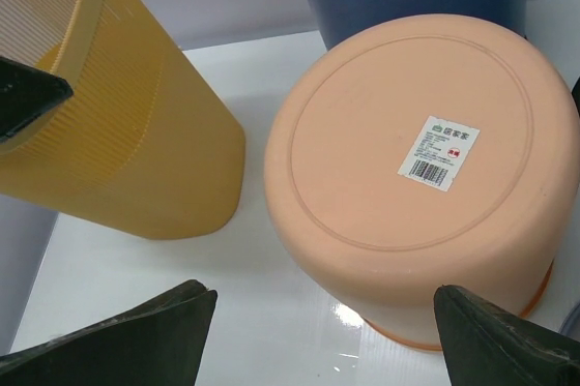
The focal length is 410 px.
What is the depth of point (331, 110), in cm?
27.5
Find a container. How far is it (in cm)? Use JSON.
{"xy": [425, 153], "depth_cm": 24.3}
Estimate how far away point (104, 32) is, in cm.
35.9
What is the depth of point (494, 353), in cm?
9.9
